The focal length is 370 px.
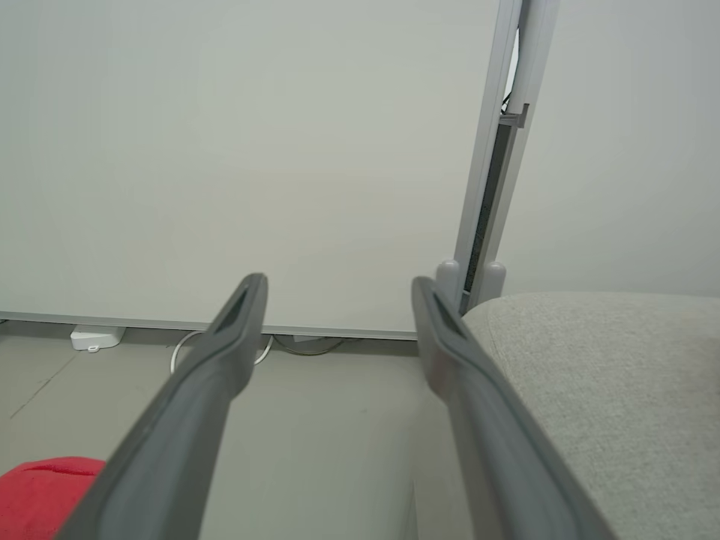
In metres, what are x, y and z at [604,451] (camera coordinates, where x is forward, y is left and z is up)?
(0.208, -0.137, -0.103)

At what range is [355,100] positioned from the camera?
0.529 m

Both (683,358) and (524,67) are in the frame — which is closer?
(683,358)

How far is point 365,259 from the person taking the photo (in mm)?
653

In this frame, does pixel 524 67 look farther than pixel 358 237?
No

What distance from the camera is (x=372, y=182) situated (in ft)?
1.929

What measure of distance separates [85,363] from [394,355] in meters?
0.632

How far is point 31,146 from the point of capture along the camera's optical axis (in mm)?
553

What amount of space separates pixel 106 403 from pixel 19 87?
534 mm

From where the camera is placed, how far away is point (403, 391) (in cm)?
70.0

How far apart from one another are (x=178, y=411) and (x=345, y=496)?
1.793 feet

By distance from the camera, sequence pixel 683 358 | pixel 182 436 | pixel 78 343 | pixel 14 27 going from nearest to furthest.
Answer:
pixel 182 436
pixel 683 358
pixel 14 27
pixel 78 343

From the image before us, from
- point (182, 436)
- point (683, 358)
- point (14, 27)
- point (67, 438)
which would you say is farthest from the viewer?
point (67, 438)

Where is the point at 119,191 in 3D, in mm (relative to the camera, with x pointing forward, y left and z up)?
(591, 404, 132)

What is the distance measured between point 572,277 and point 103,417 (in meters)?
0.857

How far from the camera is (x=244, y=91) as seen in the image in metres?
0.522

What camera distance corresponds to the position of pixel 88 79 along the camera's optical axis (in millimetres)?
509

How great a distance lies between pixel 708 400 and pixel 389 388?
0.526 m

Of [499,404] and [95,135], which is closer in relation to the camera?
[499,404]

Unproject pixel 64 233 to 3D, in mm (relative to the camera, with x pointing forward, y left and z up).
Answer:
(626, 535, 66)

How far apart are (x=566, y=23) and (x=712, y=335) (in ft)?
1.392

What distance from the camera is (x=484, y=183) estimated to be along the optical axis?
1.945 feet

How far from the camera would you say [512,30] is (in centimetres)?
49.1
